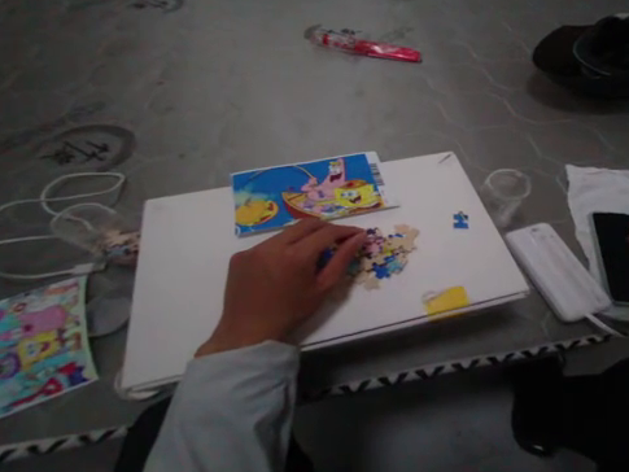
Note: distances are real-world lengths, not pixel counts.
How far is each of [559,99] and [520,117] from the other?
0.108m

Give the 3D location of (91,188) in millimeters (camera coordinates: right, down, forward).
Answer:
(-302, -98, 665)

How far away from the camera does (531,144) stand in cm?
58.2

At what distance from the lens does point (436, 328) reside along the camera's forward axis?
48.8 centimetres

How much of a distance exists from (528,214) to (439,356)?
0.865ft

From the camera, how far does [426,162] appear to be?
1.456 feet

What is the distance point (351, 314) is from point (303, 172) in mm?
204

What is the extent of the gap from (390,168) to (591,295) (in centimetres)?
31.0

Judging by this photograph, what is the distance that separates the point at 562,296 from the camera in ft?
1.467

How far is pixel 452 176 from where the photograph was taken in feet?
1.414

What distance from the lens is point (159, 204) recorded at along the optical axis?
0.480 metres

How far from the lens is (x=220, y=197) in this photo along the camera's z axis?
1.540 feet

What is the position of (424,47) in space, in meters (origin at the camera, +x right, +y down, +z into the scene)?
(0.227, -0.532, 0.754)

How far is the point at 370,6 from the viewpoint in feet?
2.870

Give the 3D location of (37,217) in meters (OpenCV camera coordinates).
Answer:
(-0.360, -0.047, 0.670)

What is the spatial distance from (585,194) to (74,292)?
2.233ft

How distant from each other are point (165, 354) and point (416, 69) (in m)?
0.707

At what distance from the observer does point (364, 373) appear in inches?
19.44
